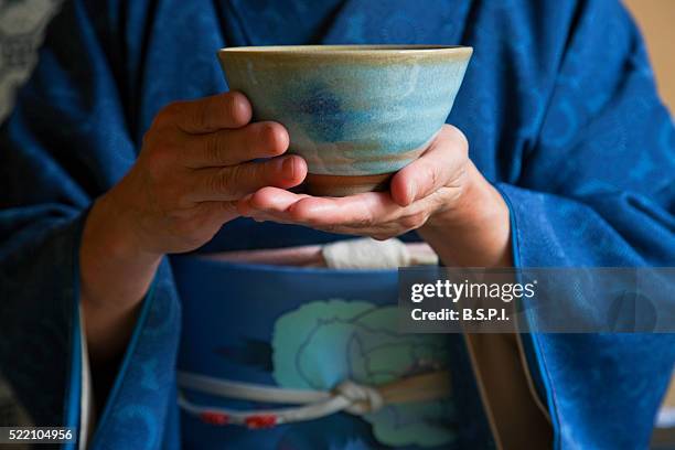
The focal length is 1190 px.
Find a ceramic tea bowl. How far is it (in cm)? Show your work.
Location: (351, 105)
Edge pixels: (229, 87), (448, 111)
Span in pixels = √((448 - 229)² + (111 - 87)²) = 220 px
Physical span ≈ 10.9 cm
Depth = focal length × physical span / span in pixels = 1190 × 10.9 / 220 = 59.0 cm
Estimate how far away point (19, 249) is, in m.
0.863
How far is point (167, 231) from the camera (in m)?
0.727
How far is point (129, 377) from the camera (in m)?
0.818
